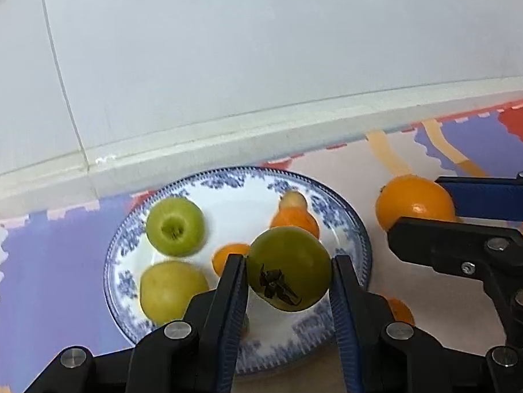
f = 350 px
**Question:** Which half of a non-mirrored copy of this photo contains the large orange at (408, 195), left or right?
**Answer:** right

**Question:** If you cropped rows off the top of the photo one at a time, which of the green fruit at (287, 263) or the large orange at (408, 195) would disappear first?
**Answer:** the large orange

**Question:** From the viewpoint of someone standing in front of the camera but facing away from the lens, on which side, right or left, does the large orange at (408, 195) sit relative to the green fruit at (287, 263)?
**Answer:** right

